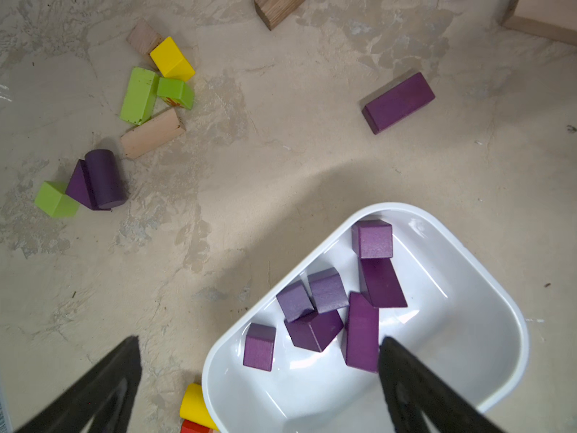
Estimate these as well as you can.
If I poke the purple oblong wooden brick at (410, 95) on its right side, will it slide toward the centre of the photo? yes
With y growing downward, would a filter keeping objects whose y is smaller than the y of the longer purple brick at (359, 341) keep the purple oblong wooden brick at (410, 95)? yes
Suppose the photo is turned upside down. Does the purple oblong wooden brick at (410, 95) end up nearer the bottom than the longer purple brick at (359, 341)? yes
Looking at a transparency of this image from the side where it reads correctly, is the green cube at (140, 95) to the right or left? left
